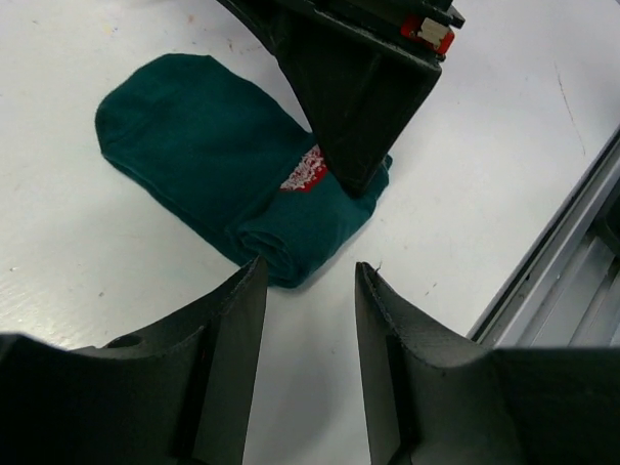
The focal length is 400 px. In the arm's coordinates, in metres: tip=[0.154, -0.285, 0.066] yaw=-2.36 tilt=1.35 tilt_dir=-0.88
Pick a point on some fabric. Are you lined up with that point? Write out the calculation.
Fabric: at (191, 131)
Going straight down, the gripper lands at: (270, 303)
Error right in the picture ≈ -0.051 m
Error up in the picture ≈ 0.083 m
Picture right, in the arm's axes = (cos(yaw), sin(yaw)) = (cos(-2.36), sin(-2.36)) = (-0.710, -0.704)
Picture up, in the arm's axes = (-sin(yaw), cos(yaw)) = (0.704, -0.710)
Move = error right · picture right + error up · picture up = -0.051 · (-0.710, -0.704) + 0.083 · (0.704, -0.710) = (0.095, -0.023) m
Goal = tip + move = (0.154, -0.285) + (0.095, -0.023) = (0.249, -0.308) m
Length of the move = √(0.095² + (-0.023)²) = 0.098 m
Lined up (within 0.02 m)? 0.098 ≥ 0.02, so no
